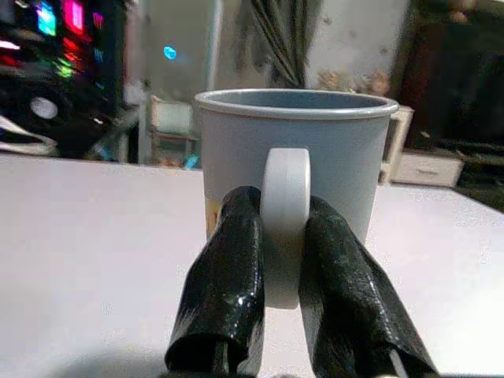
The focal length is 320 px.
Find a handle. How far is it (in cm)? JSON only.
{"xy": [286, 183], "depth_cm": 8.2}
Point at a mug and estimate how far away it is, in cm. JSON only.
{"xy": [296, 145], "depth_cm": 10.3}
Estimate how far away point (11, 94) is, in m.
0.812
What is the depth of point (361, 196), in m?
0.125
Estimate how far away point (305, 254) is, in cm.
7.8
